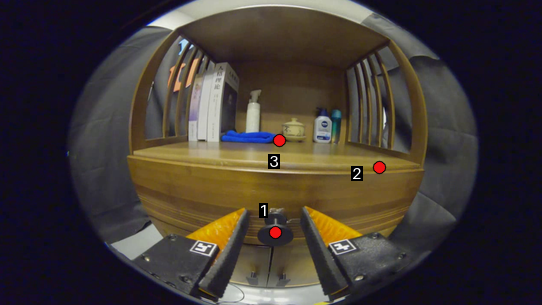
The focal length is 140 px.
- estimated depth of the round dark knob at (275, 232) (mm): 110
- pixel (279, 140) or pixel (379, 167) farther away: pixel (279, 140)
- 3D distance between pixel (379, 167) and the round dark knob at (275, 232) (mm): 161
